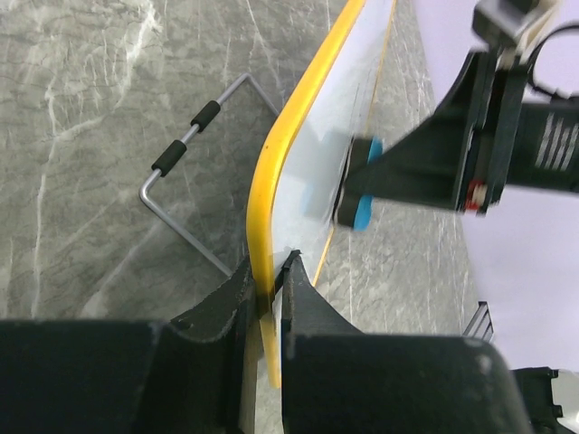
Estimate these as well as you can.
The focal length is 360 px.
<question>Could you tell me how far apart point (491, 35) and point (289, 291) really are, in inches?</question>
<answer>roughly 8.5 in</answer>
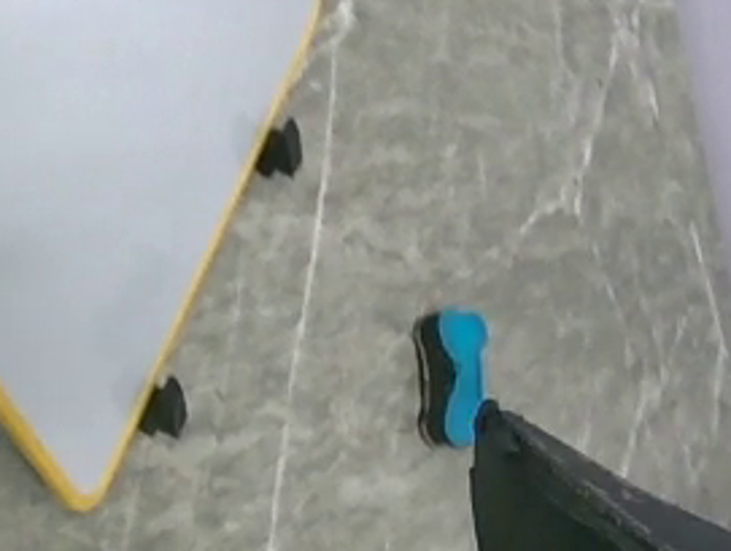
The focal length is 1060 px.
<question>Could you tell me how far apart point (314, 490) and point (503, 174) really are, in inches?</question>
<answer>roughly 9.9 in</answer>
